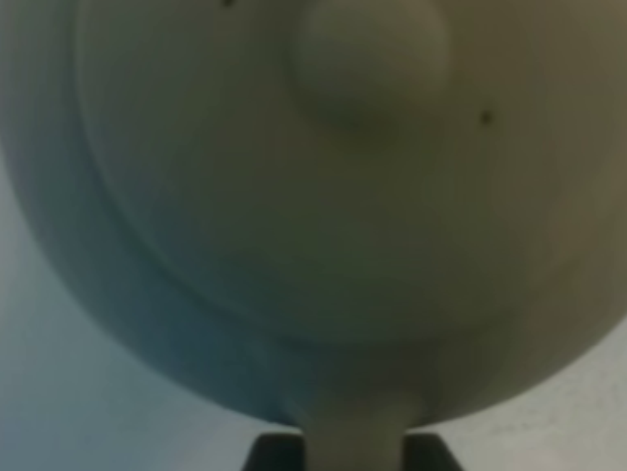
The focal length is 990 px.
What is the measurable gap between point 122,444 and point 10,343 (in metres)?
0.039

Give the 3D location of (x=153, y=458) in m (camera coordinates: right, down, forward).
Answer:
(-0.041, 0.057, 0.258)

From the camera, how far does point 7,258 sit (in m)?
0.253

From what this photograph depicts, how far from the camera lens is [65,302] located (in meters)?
0.254

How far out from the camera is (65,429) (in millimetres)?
259

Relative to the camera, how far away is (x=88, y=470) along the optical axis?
260mm

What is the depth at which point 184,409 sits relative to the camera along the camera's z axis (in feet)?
0.837

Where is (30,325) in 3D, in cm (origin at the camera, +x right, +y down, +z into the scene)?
(-7.3, 2.3, 25.6)

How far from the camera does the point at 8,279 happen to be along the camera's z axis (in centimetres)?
25.4

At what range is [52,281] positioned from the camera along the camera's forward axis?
0.831 ft

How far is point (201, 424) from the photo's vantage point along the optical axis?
0.837ft

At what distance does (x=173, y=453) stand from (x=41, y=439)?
1.37 inches

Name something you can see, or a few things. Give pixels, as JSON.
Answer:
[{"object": "brown teapot", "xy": [367, 101]}]

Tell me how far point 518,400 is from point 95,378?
0.107 m
